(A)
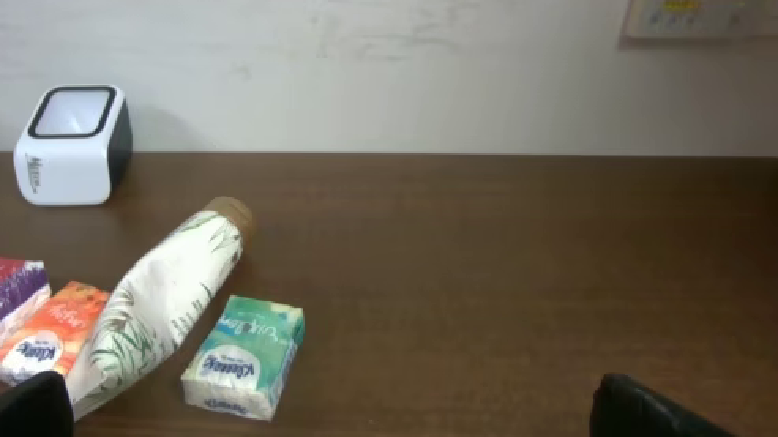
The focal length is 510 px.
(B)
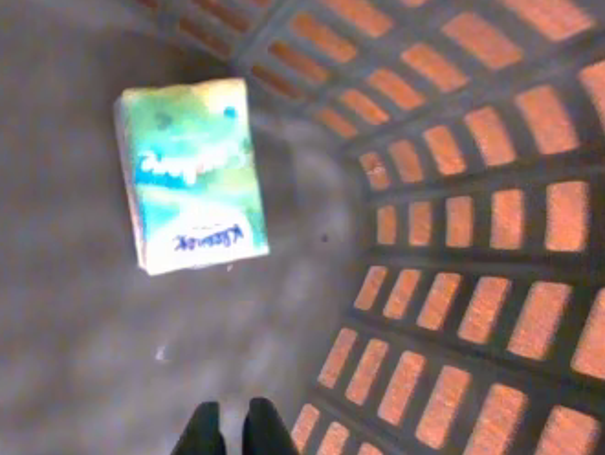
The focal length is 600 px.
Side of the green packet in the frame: left.
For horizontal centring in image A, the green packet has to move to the right.
